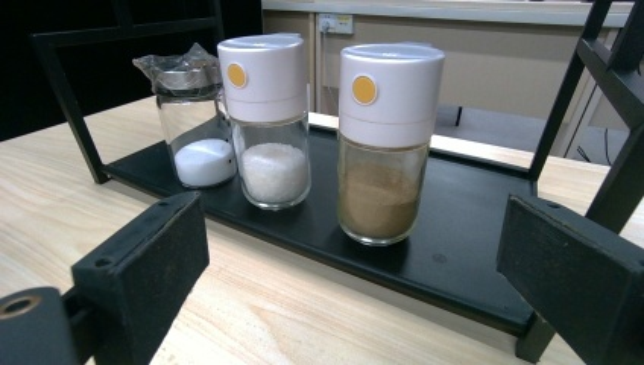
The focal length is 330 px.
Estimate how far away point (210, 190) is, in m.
0.306
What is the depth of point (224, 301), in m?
0.212
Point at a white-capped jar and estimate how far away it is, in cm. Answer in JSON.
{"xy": [389, 72], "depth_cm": 17.0}
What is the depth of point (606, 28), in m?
1.151
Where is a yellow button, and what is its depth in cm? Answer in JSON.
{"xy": [363, 82], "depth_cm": 17.7}
